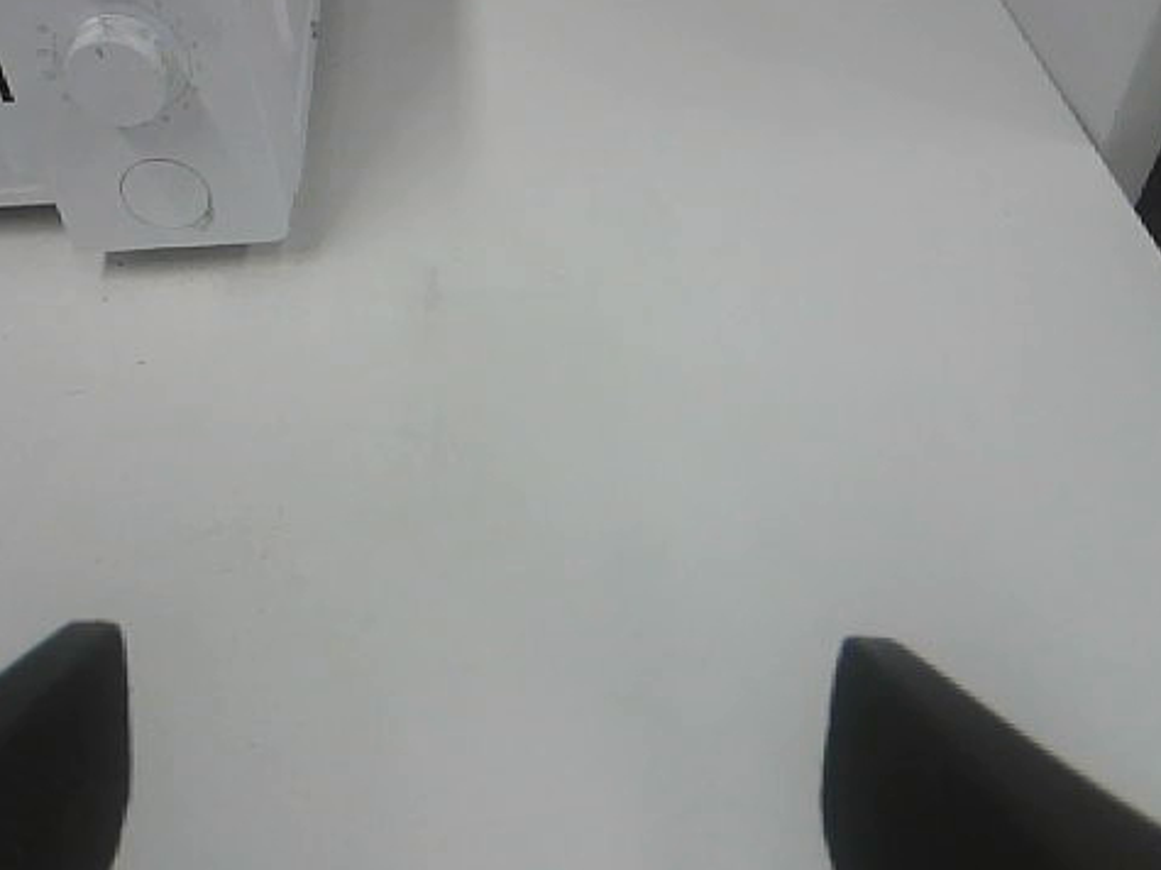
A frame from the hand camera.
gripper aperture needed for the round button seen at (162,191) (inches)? 1.4
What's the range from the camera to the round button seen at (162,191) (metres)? 0.496
